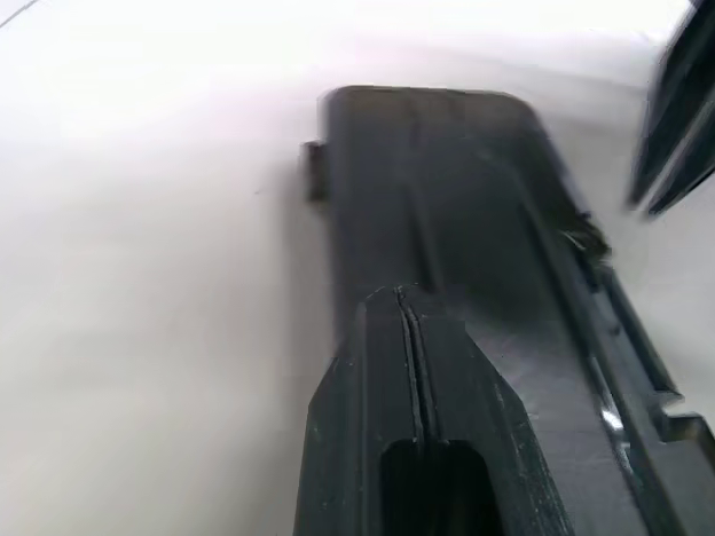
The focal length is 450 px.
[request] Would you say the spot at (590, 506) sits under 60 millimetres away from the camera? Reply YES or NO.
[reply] NO.
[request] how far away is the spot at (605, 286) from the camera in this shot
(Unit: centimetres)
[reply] About 12.1 centimetres.
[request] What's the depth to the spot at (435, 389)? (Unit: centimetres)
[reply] 6.2 centimetres from the camera.
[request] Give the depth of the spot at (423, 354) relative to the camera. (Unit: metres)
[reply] Around 0.067 metres.
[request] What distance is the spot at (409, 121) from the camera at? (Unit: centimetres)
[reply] That's 15.2 centimetres.
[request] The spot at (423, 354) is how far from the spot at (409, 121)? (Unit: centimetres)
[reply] Roughly 10.5 centimetres.
